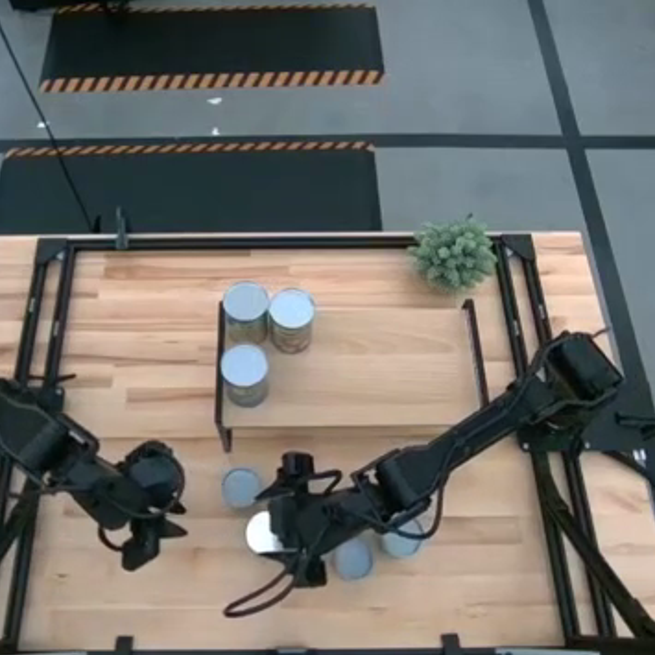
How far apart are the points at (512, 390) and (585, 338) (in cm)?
11.2
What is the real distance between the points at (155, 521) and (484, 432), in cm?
42.9
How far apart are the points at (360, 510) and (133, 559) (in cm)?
28.6
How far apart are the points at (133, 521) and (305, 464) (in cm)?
24.5
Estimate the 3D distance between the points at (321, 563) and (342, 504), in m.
0.168
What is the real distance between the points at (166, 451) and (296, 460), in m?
0.180
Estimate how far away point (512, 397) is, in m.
0.660
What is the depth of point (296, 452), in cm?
83.1
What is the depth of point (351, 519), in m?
0.683
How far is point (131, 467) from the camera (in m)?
0.777
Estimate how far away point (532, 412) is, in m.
0.646
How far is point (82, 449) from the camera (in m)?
0.698
